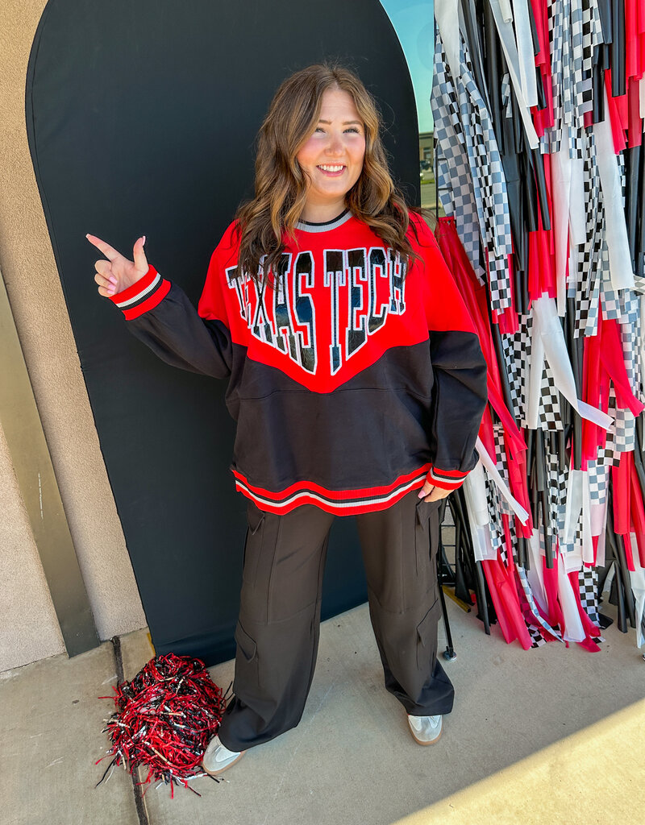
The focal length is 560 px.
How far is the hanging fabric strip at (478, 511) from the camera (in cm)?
186.0
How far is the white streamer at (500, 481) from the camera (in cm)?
181.9
